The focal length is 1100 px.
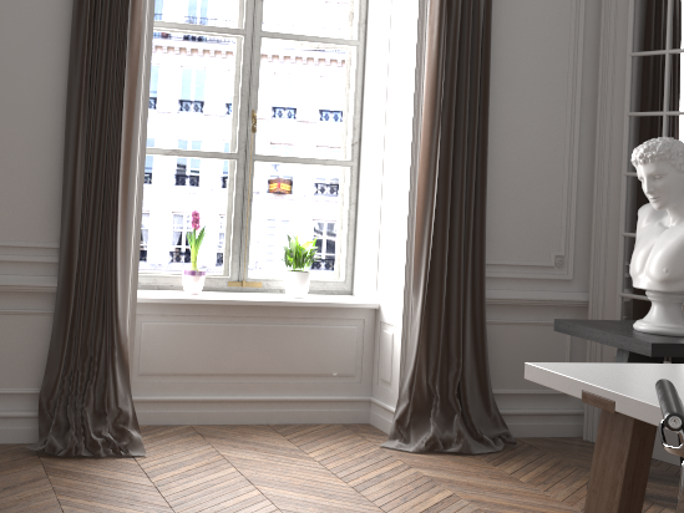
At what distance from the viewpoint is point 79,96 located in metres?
5.27

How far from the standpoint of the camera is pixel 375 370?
6.46 metres

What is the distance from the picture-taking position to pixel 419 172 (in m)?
6.01

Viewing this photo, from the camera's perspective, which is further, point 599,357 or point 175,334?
point 599,357

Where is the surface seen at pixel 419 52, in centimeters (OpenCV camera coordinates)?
(43, -112, 605)

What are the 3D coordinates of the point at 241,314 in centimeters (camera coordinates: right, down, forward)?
(-56, 32, 617)

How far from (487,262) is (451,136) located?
774 mm

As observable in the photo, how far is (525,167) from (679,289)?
4.54 ft

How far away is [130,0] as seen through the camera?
5352 mm

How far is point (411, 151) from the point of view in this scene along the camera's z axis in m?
6.09

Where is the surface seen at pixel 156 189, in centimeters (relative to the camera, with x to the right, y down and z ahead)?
(-156, -55, 916)

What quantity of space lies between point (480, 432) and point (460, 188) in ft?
4.28

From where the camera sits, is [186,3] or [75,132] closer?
[75,132]

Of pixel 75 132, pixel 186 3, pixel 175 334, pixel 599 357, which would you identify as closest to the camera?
pixel 75 132

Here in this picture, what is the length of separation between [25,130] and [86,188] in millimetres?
421

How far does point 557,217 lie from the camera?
647 centimetres

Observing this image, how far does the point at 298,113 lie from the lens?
372 inches

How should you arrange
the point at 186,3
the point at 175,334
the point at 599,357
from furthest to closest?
the point at 186,3
the point at 599,357
the point at 175,334

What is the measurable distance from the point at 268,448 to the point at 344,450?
0.40 m

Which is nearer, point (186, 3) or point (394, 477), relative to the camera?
point (394, 477)

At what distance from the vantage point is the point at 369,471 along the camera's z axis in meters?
5.44

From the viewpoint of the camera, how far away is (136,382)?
5.98m

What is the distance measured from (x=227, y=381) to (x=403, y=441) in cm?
101
